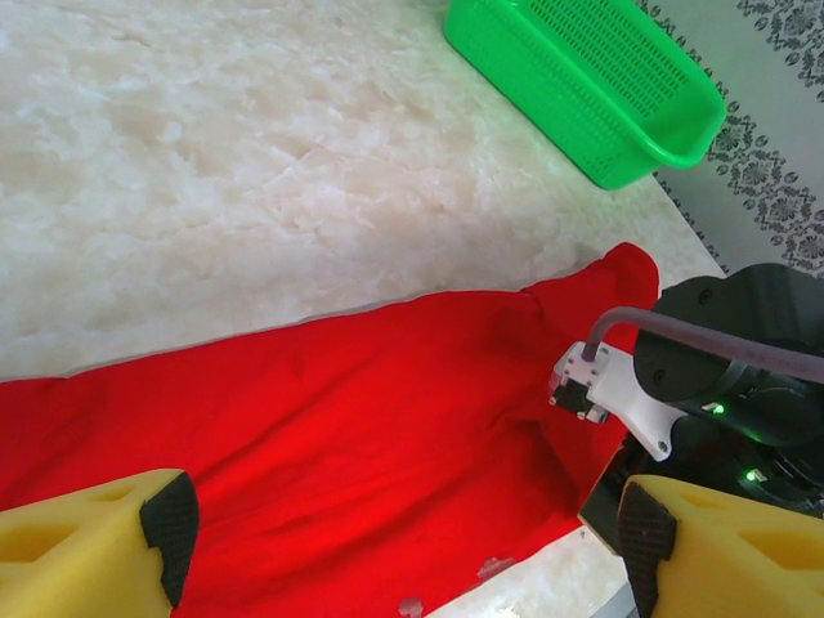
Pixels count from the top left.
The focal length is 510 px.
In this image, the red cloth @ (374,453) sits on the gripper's left.
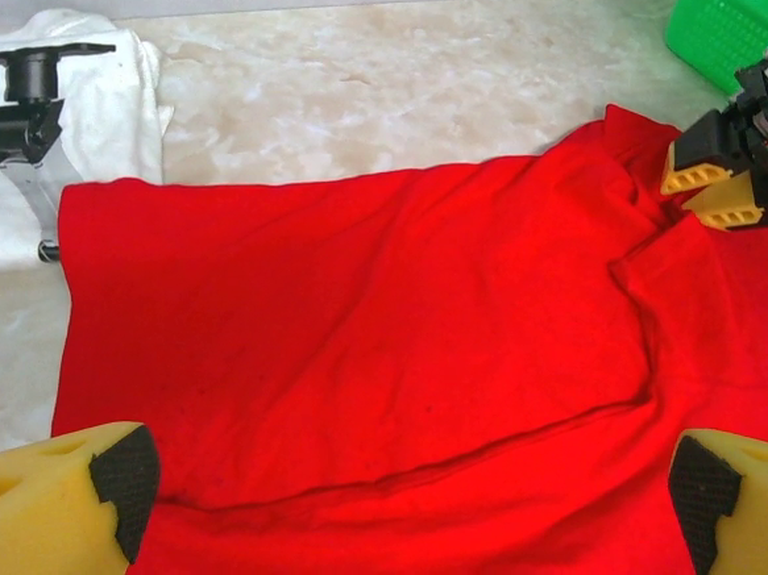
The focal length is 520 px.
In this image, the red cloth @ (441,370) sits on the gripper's right.
